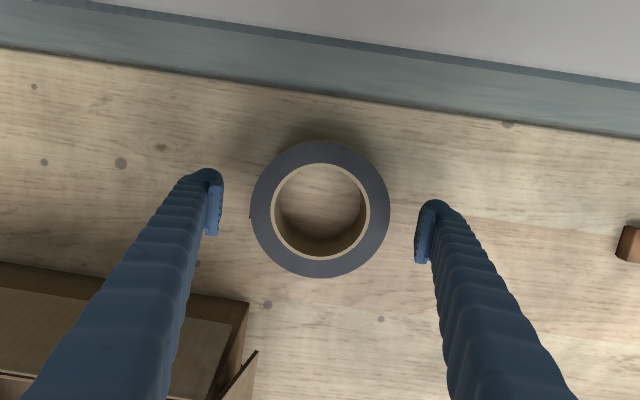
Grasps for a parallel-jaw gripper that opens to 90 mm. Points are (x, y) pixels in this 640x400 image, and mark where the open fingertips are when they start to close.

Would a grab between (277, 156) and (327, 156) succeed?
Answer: No

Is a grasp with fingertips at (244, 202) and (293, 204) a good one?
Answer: Yes

